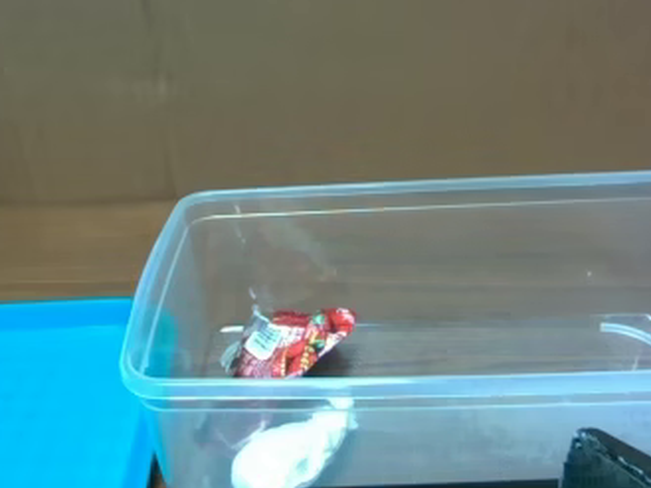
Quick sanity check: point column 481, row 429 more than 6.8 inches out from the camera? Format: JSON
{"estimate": true}
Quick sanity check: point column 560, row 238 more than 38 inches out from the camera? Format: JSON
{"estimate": false}
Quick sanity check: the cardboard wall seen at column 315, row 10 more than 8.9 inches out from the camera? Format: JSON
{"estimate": true}
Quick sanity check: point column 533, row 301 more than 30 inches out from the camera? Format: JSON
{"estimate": false}
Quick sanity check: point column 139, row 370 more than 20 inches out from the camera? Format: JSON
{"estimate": false}
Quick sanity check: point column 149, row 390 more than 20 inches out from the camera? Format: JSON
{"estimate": false}
